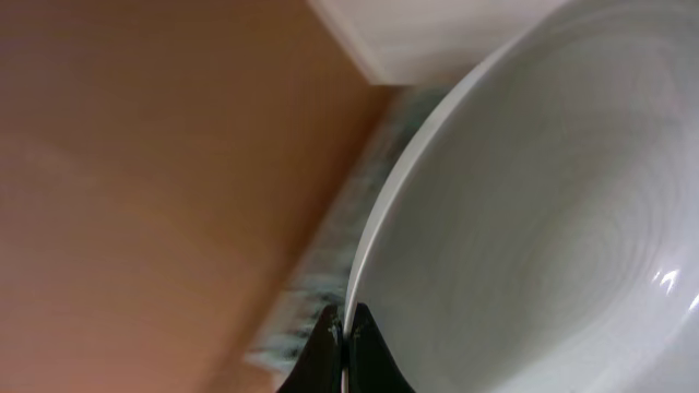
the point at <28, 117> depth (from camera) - 15.2 in
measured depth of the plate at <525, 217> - 5.1 in
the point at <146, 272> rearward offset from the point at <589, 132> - 15.1 in
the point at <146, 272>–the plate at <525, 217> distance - 20.8 in
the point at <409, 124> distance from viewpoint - 21.5 in
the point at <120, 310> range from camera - 19.4 in
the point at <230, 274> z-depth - 22.9 in
